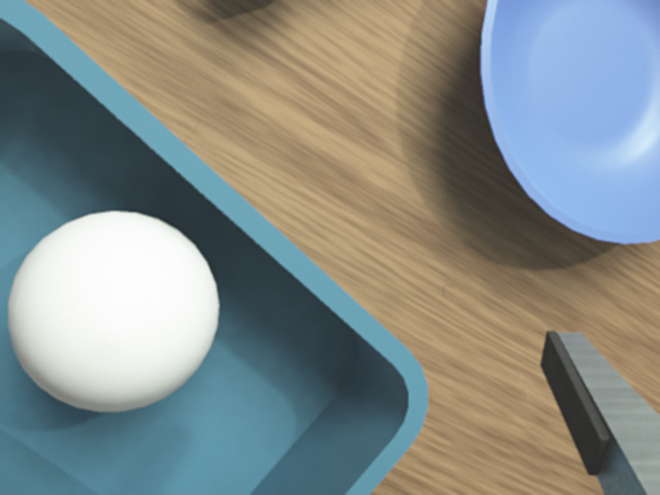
| spatial distance the bowl at x=579, y=108 to the ball at x=112, y=311 (m) | 0.178 |
| the spot at x=374, y=437 z-depth (m) | 0.177 |
| the tray at x=271, y=342–the spot at x=169, y=252 distance (m) | 0.065 |
| true distance the spot at x=79, y=360 to the spot at x=295, y=431 (m) | 0.094 |
| dist the spot at x=374, y=437 to the spot at x=344, y=186 (m) | 0.083 |
| the bowl at x=579, y=108 distance to camera (m) | 0.222 |
| farther item, the spot at x=169, y=252 vs the tray at x=271, y=342 | tray at x=271, y=342 |
